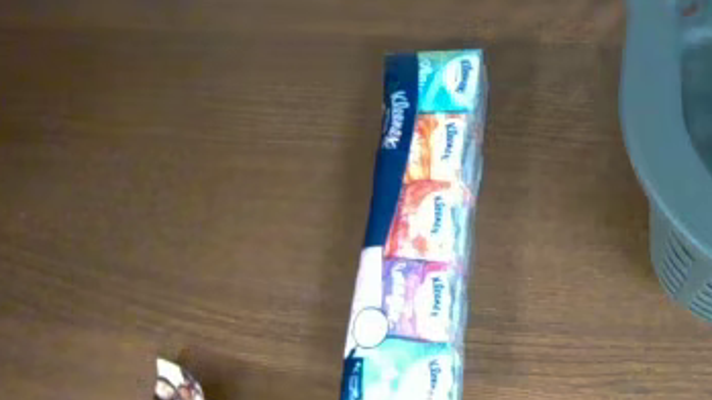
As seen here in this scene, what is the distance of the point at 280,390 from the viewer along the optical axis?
498 millimetres

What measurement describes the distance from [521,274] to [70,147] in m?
0.416

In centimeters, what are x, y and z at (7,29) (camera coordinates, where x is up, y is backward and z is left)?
(16.2, -71.4, 33.1)

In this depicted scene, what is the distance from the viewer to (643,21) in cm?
28.9

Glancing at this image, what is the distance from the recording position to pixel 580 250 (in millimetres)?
469

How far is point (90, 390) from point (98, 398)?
0.035 ft

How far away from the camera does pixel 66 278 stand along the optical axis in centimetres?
58.8

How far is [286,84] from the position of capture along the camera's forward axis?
597mm

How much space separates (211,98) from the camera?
61.5cm

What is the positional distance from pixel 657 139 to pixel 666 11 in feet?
0.214

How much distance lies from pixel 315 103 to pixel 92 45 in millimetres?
235

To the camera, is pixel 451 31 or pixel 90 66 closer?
pixel 451 31

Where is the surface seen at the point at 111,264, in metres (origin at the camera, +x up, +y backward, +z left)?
(-0.054, -0.581, 0.198)

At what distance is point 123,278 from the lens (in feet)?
1.878

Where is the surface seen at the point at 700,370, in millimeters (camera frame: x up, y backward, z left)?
(-115, -414, -234)

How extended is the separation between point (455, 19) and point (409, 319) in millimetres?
279

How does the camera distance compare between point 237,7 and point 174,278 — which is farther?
point 237,7

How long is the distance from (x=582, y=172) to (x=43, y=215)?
0.457 metres

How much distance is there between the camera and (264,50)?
2.027ft

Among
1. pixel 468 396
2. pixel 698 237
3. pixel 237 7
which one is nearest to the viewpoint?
pixel 698 237

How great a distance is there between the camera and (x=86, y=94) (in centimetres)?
65.6

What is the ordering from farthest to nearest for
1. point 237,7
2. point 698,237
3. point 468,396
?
1. point 237,7
2. point 468,396
3. point 698,237

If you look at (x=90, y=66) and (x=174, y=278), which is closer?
(x=174, y=278)
